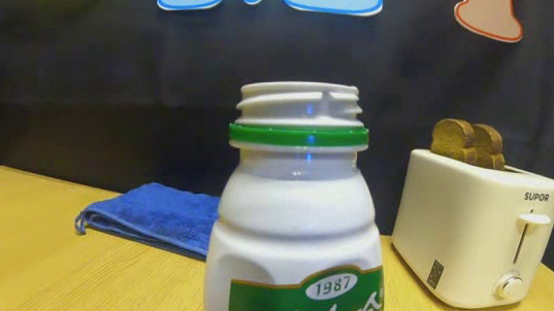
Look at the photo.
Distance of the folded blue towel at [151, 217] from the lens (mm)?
402 mm

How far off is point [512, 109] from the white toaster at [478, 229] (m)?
0.329 m

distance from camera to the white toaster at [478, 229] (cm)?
24.9 cm

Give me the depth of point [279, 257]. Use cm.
7.5 cm

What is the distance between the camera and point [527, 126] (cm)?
44.1 cm

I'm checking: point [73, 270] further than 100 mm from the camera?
yes

